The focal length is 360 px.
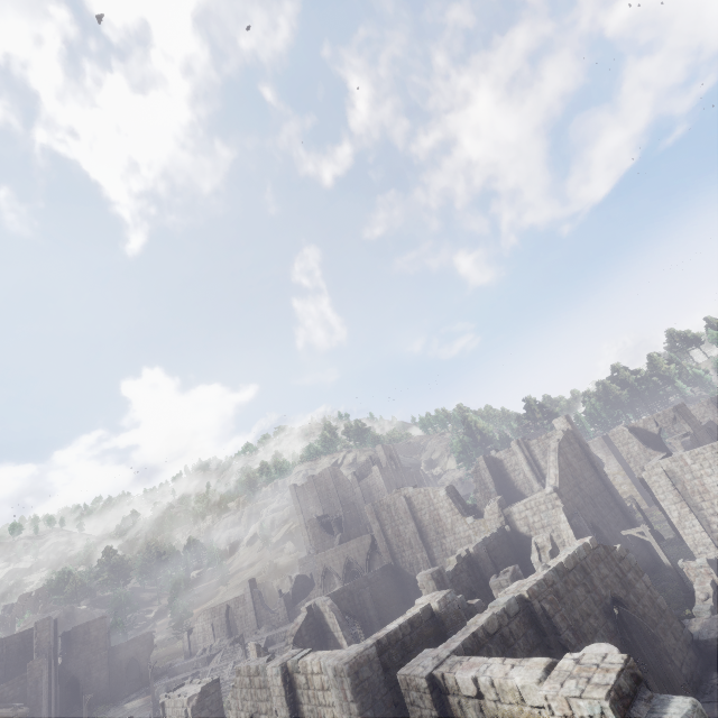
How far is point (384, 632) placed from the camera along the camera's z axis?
43.8 feet

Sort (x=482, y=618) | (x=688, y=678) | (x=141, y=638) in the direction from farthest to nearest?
(x=141, y=638) → (x=688, y=678) → (x=482, y=618)

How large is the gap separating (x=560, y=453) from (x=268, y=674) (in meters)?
25.7

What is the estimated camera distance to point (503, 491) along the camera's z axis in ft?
124

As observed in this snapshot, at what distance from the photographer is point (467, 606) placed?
15758mm

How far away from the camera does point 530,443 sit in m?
36.3

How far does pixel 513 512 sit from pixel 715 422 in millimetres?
34755

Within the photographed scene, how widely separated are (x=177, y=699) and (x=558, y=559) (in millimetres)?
27917

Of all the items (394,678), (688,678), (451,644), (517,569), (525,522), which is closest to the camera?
(451,644)

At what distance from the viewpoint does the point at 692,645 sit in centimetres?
1520

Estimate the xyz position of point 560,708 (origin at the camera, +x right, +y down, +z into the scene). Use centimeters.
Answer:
(353, 612, 629)

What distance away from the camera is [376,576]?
35.2 metres

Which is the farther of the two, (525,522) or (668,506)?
(525,522)

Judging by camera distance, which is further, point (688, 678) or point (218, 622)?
point (218, 622)

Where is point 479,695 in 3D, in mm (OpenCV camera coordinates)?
(2686, 7484, 7996)

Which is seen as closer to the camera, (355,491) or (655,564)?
(655,564)

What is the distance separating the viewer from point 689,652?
1485 cm

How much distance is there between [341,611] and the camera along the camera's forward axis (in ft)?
103

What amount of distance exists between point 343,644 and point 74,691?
54.6 meters

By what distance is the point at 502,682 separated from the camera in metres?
7.55

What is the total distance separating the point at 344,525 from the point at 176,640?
45446 millimetres

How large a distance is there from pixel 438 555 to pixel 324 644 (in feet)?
39.1

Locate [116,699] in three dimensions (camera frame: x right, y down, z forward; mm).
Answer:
(-33574, 47066, 49625)
